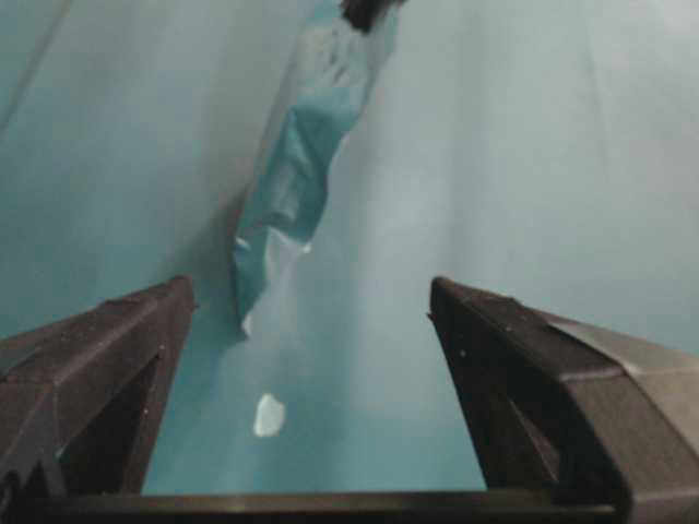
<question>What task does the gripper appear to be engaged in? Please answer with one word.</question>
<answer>Picking</answer>
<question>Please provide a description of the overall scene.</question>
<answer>Two dark gripper fingers extend over a blue-green surface. A shiny, crumpled piece of material lies ahead of them, with a dark object at its far end. A small white spot or fragment is visible between the fingers.</answer>
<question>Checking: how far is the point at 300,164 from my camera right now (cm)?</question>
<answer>26.8</answer>
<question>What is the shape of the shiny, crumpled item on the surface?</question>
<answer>It is a long, narrow and irregular strip.</answer>
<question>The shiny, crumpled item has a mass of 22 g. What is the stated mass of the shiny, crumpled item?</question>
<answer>The stated mass of the item is 22 g.</answer>
